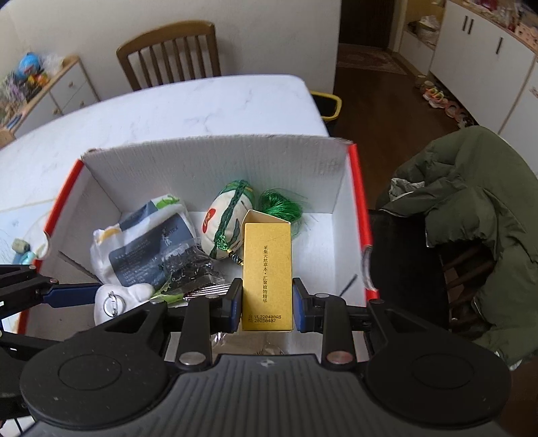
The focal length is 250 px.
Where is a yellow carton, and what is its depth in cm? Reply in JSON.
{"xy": [267, 269], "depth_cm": 13.3}
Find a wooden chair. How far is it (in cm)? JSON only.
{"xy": [178, 35], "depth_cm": 76.3}
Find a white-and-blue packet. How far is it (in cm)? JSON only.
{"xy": [148, 242], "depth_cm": 21.1}
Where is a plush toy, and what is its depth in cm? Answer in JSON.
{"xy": [116, 299], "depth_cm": 15.4}
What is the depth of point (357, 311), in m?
0.089
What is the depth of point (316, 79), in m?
1.113
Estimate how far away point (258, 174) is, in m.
0.232
